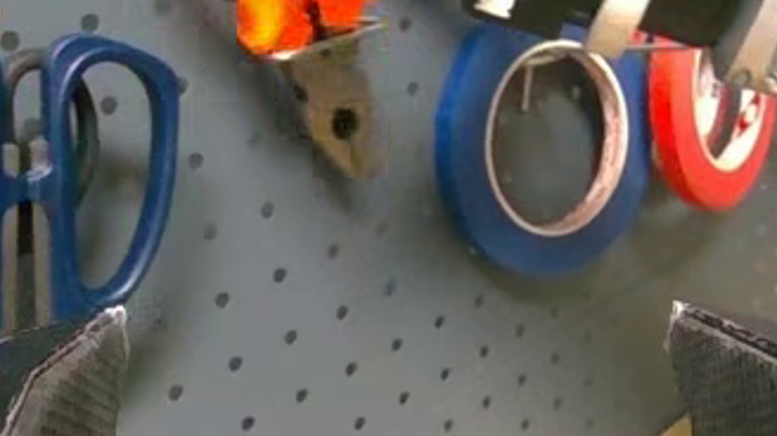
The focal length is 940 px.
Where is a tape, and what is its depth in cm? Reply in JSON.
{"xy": [493, 53], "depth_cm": 35.3}
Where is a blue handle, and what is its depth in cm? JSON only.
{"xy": [72, 58], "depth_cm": 22.7}
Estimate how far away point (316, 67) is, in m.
0.286
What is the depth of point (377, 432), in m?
0.382
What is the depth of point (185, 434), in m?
0.324
